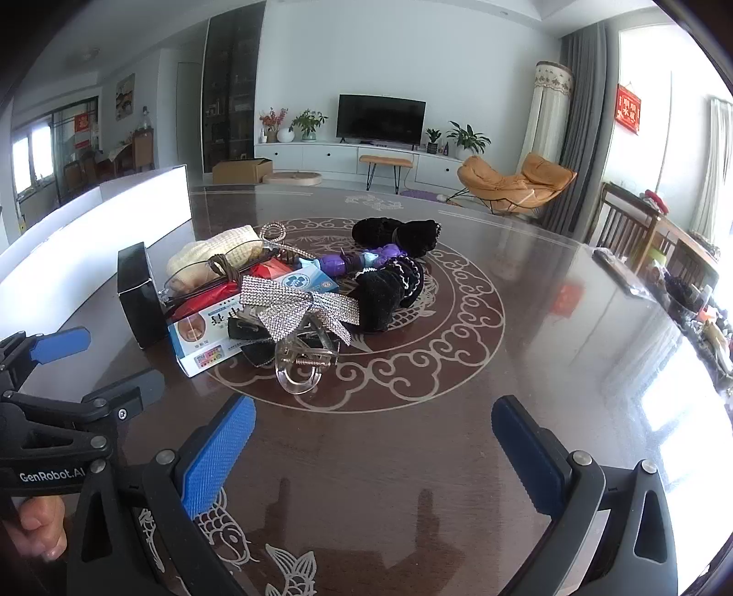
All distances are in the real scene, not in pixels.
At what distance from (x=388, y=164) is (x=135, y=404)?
8.724 feet

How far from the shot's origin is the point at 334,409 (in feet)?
0.564

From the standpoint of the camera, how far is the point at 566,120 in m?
1.689

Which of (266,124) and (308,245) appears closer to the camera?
(308,245)

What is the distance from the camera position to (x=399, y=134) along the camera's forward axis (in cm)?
244.2

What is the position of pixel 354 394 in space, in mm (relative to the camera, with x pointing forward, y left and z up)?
(183, 11, -53)

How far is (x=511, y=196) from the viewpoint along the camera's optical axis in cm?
158.6

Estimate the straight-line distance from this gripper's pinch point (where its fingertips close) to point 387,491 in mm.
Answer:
61

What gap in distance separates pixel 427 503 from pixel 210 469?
0.115m

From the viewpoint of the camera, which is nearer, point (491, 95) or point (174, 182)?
point (174, 182)

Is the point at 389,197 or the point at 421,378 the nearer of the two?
the point at 421,378

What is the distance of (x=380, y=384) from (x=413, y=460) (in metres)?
0.059

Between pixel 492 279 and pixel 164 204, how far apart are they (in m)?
0.495

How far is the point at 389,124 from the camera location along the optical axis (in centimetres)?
238.8

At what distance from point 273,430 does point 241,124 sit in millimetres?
3546

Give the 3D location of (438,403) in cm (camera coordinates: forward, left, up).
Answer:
(18.3, -4.6, -6.1)

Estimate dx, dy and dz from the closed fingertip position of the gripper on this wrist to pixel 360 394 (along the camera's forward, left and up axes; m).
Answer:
(0.055, 0.009, -0.017)

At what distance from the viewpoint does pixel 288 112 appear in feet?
7.972

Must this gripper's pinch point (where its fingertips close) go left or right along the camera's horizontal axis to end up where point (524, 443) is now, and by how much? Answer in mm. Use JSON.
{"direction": "right", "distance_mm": 49}

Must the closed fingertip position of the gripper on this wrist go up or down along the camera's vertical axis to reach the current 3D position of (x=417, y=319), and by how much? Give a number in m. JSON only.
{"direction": "up", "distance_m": 0.032}

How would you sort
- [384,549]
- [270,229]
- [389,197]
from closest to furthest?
[384,549] → [270,229] → [389,197]

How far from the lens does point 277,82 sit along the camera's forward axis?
2.207m

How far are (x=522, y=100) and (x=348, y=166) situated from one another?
6.521 feet

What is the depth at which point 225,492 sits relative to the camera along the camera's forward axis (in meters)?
0.118

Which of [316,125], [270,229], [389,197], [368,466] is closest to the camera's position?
[368,466]

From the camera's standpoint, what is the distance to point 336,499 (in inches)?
4.98

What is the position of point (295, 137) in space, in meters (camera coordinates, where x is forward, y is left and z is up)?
(2.566, 0.833, 1.937)
